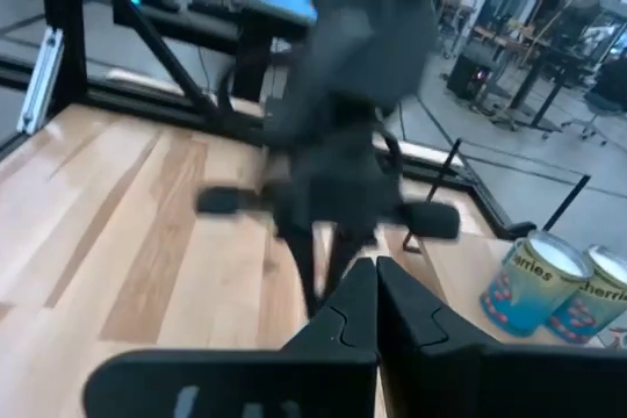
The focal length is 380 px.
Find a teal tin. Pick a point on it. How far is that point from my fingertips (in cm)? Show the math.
Where the fingertips would meet: pixel (371, 278), depth ~ 10.9 cm
Teal tin: pixel (546, 267), depth ~ 37.0 cm
Forward = object depth - fingertip depth = 37.0 - 10.9 = 26.1 cm
Right of the fingertips ~ 19.7 cm
Down from the fingertips ~ 3.5 cm
Total distance = sqrt(forward**2 + right**2 + down**2) = sqrt(26.1**2 + 19.7**2 + 3.5**2) = 32.9 cm
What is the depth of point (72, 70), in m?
0.580
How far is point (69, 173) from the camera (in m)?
0.480
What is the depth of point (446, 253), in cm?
50.9
